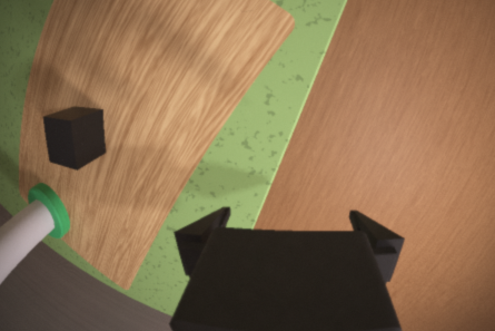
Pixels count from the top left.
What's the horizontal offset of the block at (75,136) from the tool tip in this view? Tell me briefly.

Something like 7.7 inches left.

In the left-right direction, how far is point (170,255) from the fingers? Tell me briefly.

5.8 inches left, approximately.

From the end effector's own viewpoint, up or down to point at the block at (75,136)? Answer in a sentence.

That's a move up.

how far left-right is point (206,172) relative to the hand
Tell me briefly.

Roughly 3.1 inches left for point (206,172).

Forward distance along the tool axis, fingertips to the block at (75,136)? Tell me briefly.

About 0.5 inches along the axis.

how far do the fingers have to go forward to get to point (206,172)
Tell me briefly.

2.4 inches.

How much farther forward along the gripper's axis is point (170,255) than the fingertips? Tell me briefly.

2.5 inches or so.

